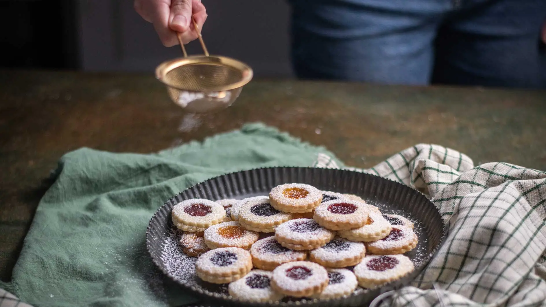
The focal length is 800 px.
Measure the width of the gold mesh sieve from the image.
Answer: 9.9 cm.
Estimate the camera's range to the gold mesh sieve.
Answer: 88.3 cm.
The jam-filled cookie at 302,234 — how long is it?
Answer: 5.3 cm.
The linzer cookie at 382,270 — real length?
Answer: 4.9 cm.
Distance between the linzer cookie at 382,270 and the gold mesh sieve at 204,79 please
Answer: 31.9 cm.
